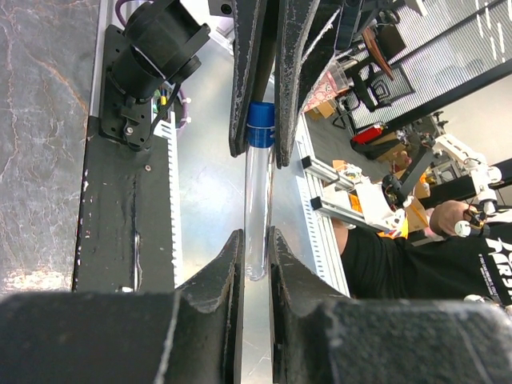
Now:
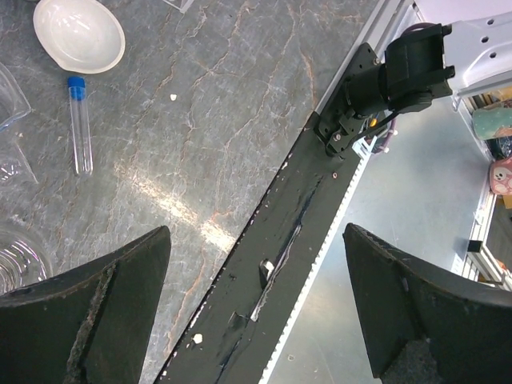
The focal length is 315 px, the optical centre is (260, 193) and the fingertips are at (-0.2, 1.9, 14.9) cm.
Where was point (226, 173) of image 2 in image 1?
[10, 231]
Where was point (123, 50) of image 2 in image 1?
out of view
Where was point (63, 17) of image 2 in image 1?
out of view
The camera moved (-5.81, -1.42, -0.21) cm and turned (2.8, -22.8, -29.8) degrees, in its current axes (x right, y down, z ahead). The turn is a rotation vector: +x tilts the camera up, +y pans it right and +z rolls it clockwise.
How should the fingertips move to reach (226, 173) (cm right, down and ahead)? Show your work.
Match in image 1: (10, 231)
Lens distortion: small
Without the rotation = (10, 231) rotated by (-2.8, 22.8, 29.8) degrees = (175, 161)
Parallax in x = 175 - 226 = -51 px
Pixels from centre = 175 - 260 = -85 px
Depth = (focal length * move right - pixels from centre * move ahead) / parallax = (315 * (-5.81) - (-85) * (-0.21)) / (-51) = (-1830.15 - 17.85) / (-51) = -1848 / (-51) = 36.2 cm
Right of the camera = (x - centre x) * depth / focal length = (226 - 260) * 36.2 / 315 = -3.9 cm
Down from the camera = (y - centre y) * depth / focal length = (173 - 193) * 36.2 / 315 = -2.3 cm
Offset = (right, down, depth) - fingertips = (-3.9, -2.3, 36.2) - (-0.2, 1.9, 14.9) = (-3.7, -4.2, 21.3) cm
Is that point where the fingertips would close? no
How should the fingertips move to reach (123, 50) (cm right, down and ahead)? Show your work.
Match in image 1: out of view, so can't triangulate
Depth by eye ~ 27.3 cm
Right of the camera ~ -12.0 cm
Down from the camera ~ -12.6 cm
Offset = (right, down, depth) - fingertips = (-12.0, -12.6, 27.3) - (-0.2, 1.9, 14.9) = (-11.8, -14.5, 12.4) cm
Is that point where the fingertips would close? no
